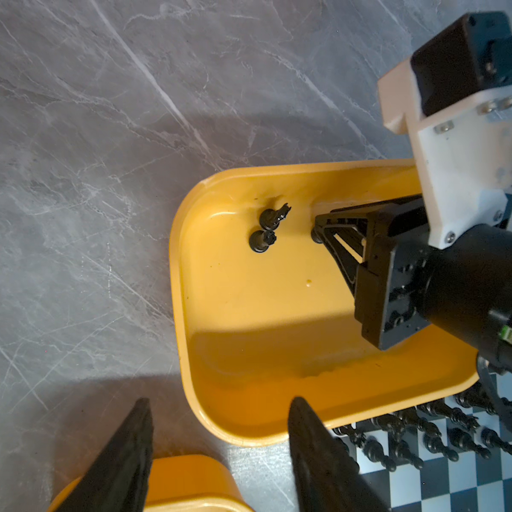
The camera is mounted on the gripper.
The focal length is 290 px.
Would pulling the black pawn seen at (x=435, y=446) to the left bring it closer to the centre of the photo?
A) yes
B) no
A

Sliding the camera sideways to get the black pawn out of the shot quickest, which way should it move, right or left?
A) left
B) right
A

